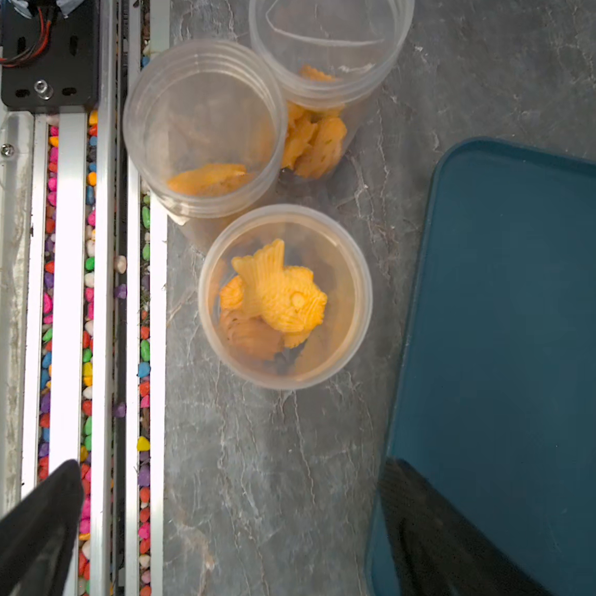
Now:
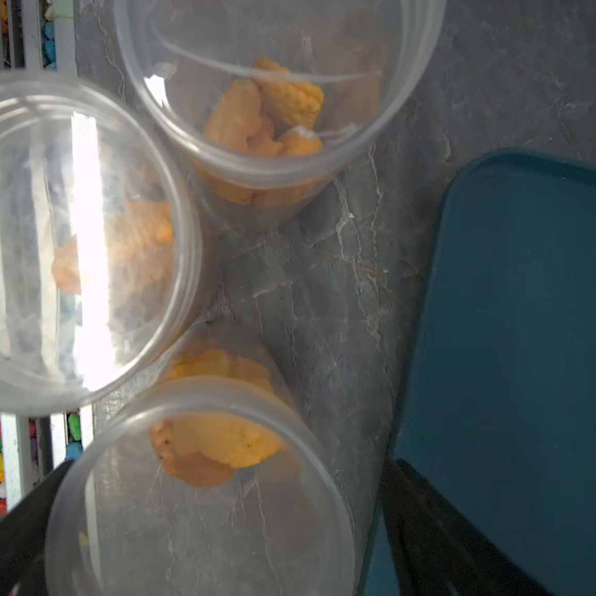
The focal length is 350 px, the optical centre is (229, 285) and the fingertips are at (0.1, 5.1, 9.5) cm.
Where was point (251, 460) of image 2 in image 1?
[297, 329]
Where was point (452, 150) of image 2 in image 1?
[440, 142]
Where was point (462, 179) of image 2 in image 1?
[448, 157]
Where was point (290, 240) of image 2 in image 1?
[320, 203]
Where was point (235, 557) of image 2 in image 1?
[275, 452]
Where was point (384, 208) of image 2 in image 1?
[390, 181]
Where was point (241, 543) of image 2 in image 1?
[279, 438]
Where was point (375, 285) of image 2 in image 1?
[384, 238]
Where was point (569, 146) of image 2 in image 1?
[528, 141]
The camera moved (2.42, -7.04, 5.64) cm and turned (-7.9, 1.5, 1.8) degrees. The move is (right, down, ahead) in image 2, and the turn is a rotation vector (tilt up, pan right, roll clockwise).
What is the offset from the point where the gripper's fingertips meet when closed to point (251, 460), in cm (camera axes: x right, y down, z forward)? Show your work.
Same point in image 1: (297, 329)
Lens distortion: small
With the camera's turn undone = (297, 329) rotated by (7.9, -1.5, -1.8) degrees = (288, 278)
Shift in y = 278 - 460 = -182 px
Pixels from centre = 278 - 285 = -7 px
Depth = (focal length * move down - pixels from centre * move ahead) / shift = (350 * (-7.04) - (-7) * 5.64) / (-182) = (-2464 - (-39.48)) / (-182) = -2424.52 / (-182) = 13.3 cm
Right of the camera ≈ 0.8 cm
Down from the camera ≈ 6.2 cm
From the fingertips = (right, down, depth) - fingertips = (0.8, 6.2, 13.3) - (0.1, 5.1, 9.5) = (0.7, 1.1, 3.8) cm
Between the fingers? no
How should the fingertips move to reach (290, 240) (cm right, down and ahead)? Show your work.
Same point in image 1: (320, 203)
Lens distortion: small
With the camera's turn undone = (320, 203) rotated by (7.9, -1.5, -1.8) degrees = (311, 148)
Shift in y = 148 - 240 = -92 px
Pixels from centre = 148 - 285 = -137 px
Depth = (focal length * move down - pixels from centre * move ahead) / shift = (350 * (-7.04) - (-137) * 5.64) / (-92) = (-2464 - (-772.68)) / (-92) = -1691.32 / (-92) = 18.4 cm
Right of the camera ≈ 3.2 cm
Down from the camera ≈ -2.2 cm
From the fingertips = (right, down, depth) - fingertips = (3.2, -2.2, 18.4) - (0.1, 5.1, 9.5) = (3.1, -7.3, 8.9) cm
Between the fingers? no
